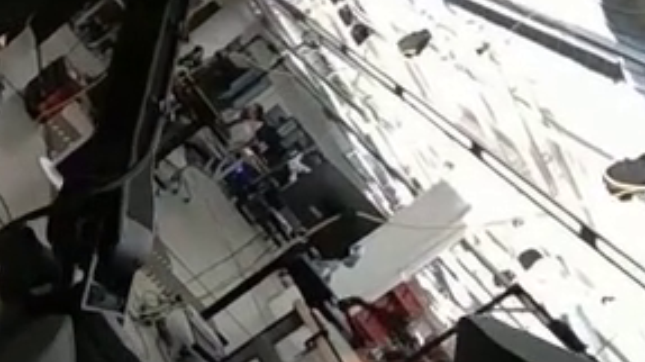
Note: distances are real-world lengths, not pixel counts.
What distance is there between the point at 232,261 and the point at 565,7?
2.568m

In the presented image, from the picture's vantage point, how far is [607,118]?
4651 millimetres

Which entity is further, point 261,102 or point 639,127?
point 261,102

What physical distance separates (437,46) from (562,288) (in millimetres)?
1929

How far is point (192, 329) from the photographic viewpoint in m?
4.518

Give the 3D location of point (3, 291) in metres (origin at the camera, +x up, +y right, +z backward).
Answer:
(-0.076, -0.221, -0.473)

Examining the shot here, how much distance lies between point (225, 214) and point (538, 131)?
2166 mm

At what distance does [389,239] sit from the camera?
14.221 ft

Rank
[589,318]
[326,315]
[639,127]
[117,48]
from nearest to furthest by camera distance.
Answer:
1. [117,48]
2. [326,315]
3. [639,127]
4. [589,318]

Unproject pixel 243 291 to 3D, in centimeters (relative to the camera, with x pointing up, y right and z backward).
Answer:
(-72.2, -52.6, -475.1)

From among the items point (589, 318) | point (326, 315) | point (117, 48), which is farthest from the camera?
point (589, 318)

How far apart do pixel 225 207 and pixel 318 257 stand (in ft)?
4.096

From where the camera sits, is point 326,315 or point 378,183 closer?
point 326,315

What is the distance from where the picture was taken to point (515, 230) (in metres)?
5.238

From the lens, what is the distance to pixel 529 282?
16.937ft

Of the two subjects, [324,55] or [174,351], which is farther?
[324,55]

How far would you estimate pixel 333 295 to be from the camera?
4.042 m

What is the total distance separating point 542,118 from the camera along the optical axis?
524.2cm

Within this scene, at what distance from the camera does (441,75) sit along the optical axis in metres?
5.711

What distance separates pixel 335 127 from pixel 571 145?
5.254 feet

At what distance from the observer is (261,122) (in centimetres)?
537.9

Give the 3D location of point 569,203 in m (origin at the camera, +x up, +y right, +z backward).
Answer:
(-0.158, 1.575, -5.143)

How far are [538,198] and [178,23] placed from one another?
15.863ft
